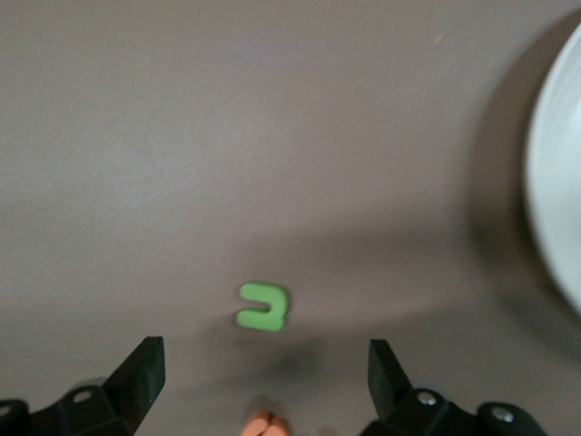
Guess how far pixel 292,262 is from the lens. Round it. It's about 0.19 metres away.
Taking 0.13 metres as the threshold, is pixel 298,78 beyond it from the camera? Answer yes or no. yes
Tell me the distance between the camera and pixel 314,77. Round it. 0.18 metres or so.
